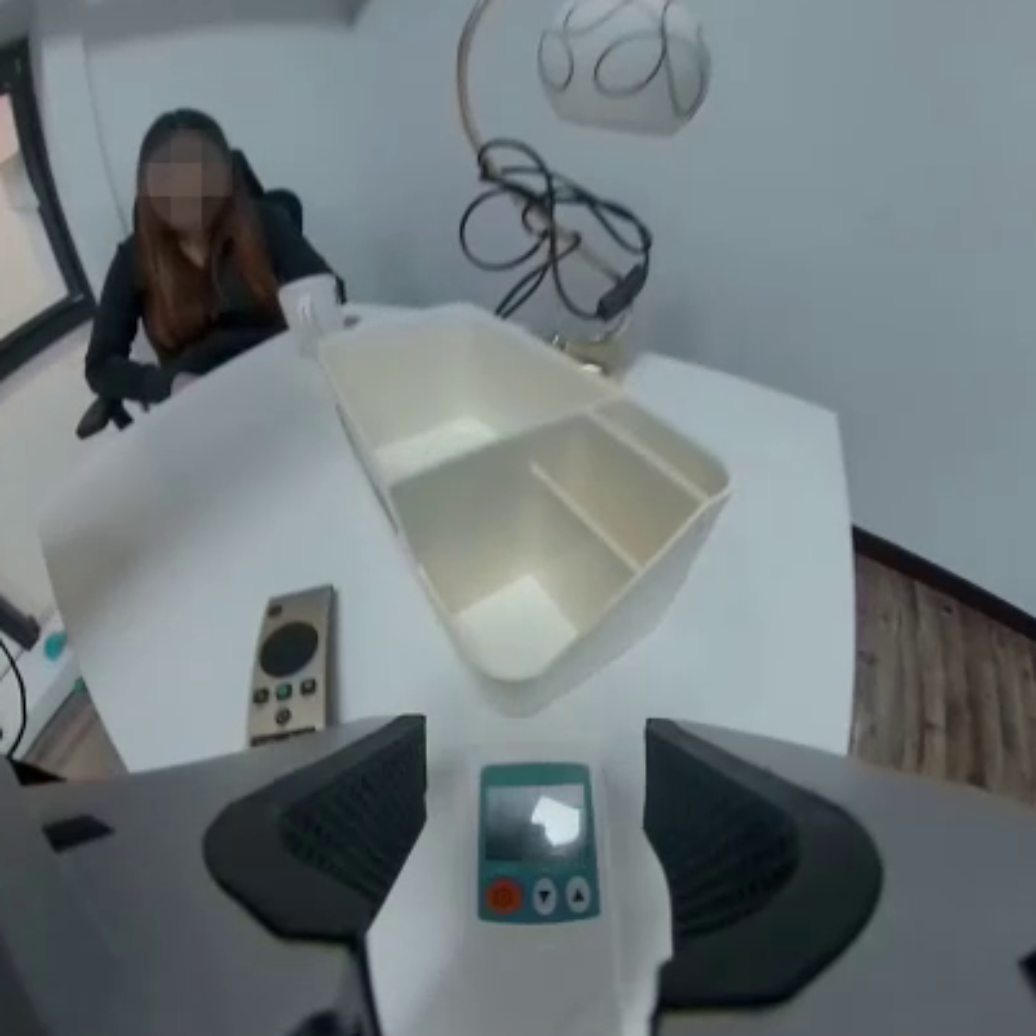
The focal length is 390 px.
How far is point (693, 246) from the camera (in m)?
0.885
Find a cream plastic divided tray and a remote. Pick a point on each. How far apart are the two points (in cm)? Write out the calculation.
Cream plastic divided tray: pixel (554, 518), depth ≈ 17.9 cm
Remote: pixel (295, 636), depth ≈ 19.3 cm
Gap in the image plane ≈ 15.4 cm
Depth gap = 19.3 − 17.9 = 1.4 cm
Total distance = √(gap in the image plane² + depth gap²) = √(15.4² + 1.4²) = 15.5 cm
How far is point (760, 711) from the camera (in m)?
0.179
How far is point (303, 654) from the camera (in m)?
0.185
